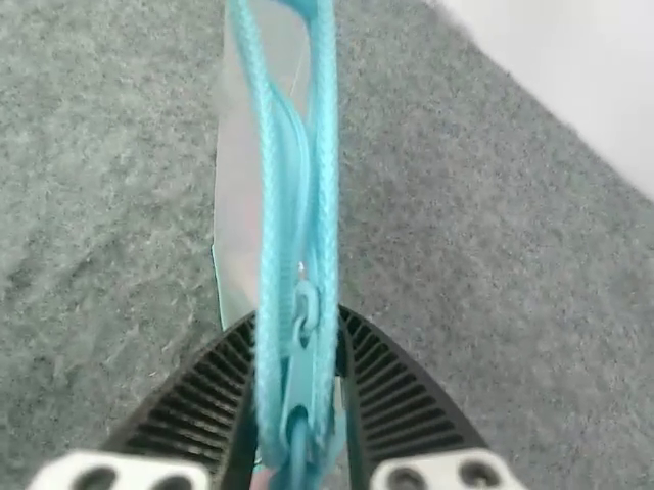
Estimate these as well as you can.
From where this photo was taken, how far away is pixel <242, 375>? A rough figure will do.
10 centimeters
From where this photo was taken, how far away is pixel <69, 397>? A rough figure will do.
25 centimeters
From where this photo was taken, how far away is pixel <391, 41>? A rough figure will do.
37 centimeters
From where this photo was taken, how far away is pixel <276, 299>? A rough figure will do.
11 centimeters
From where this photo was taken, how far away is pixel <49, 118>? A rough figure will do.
29 centimeters
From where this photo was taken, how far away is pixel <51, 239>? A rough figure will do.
27 centimeters
